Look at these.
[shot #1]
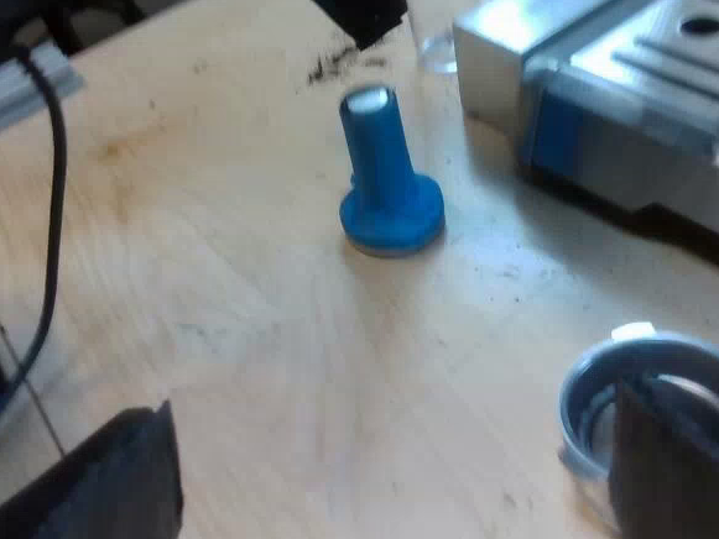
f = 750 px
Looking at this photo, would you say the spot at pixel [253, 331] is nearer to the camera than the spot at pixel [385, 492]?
No.
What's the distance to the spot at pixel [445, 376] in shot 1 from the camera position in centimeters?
~30.7 cm.
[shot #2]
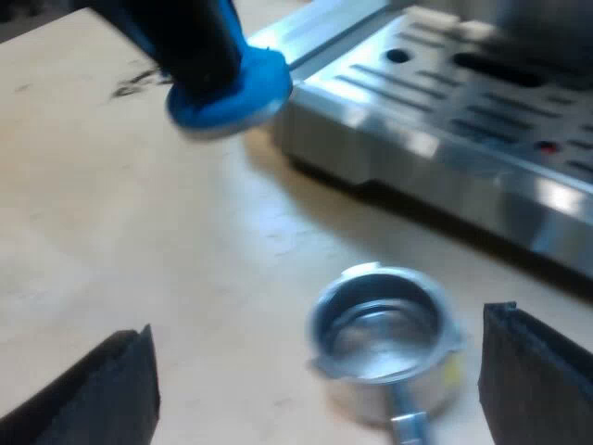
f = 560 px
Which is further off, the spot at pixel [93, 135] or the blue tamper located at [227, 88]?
The spot at pixel [93, 135].
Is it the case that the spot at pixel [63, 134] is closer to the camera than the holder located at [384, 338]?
No.
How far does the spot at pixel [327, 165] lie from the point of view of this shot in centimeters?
~35.9 cm.
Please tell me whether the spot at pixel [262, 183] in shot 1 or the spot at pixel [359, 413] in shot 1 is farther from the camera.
The spot at pixel [262, 183] in shot 1.
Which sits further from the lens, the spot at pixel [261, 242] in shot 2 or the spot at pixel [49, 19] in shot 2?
The spot at pixel [49, 19] in shot 2.
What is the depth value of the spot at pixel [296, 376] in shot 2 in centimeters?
~26.3 cm.
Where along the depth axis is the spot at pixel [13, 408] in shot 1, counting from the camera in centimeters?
~34.3 cm.
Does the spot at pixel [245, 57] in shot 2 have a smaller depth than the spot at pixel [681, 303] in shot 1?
Yes.
